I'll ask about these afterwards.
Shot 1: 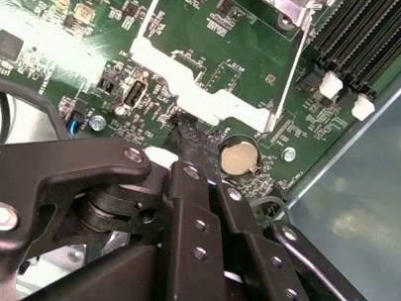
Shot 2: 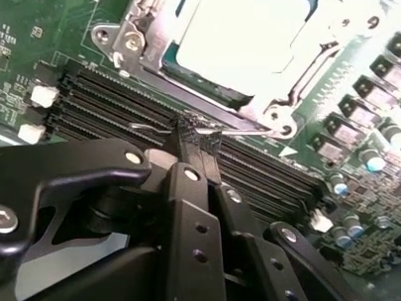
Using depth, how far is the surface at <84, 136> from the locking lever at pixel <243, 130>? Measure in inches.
3.0 in
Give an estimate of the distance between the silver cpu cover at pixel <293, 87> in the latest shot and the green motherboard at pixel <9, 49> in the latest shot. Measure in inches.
4.9 in
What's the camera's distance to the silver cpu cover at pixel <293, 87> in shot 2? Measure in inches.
6.9 in
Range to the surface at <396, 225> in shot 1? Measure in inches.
7.0 in
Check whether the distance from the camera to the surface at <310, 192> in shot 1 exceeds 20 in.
no
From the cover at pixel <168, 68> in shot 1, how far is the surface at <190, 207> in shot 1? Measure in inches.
2.3 in
